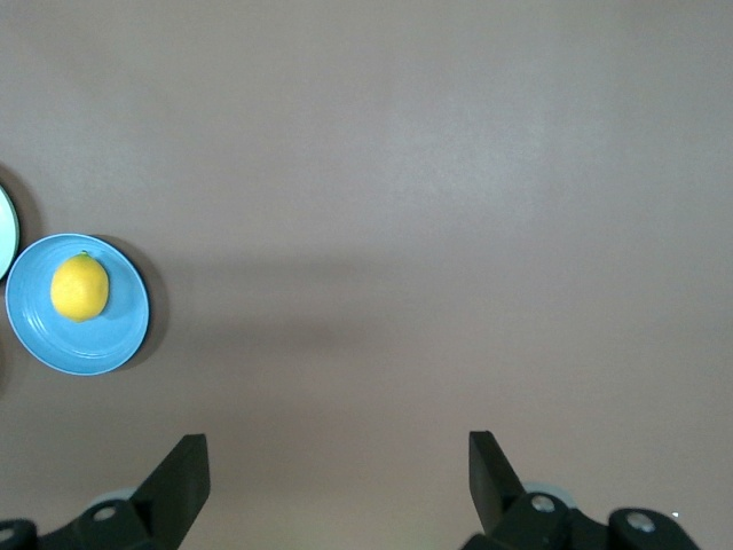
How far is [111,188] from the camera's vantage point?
1.959ft

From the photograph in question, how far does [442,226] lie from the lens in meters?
0.586

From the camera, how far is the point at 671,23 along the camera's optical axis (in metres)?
0.534

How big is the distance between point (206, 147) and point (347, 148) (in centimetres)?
18.7

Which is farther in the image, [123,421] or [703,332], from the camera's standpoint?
[123,421]

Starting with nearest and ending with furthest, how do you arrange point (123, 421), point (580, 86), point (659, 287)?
point (580, 86) < point (659, 287) < point (123, 421)

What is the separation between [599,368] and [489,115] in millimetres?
374

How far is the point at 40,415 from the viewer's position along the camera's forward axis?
65.8 cm

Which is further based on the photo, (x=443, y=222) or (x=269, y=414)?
(x=269, y=414)

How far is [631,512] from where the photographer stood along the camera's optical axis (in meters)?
0.100

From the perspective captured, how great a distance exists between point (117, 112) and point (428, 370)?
1.784 feet

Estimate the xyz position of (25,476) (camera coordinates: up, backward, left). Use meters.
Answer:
(-0.307, -0.676, 0.528)

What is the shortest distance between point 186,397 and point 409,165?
45.6 cm

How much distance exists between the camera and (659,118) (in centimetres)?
55.2

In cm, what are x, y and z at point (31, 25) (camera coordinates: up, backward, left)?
(32.3, -56.7, 43.4)

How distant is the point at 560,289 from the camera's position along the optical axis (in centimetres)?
59.3

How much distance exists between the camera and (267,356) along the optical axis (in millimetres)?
627

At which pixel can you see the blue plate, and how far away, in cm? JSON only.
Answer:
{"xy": [105, 340], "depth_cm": 62.0}
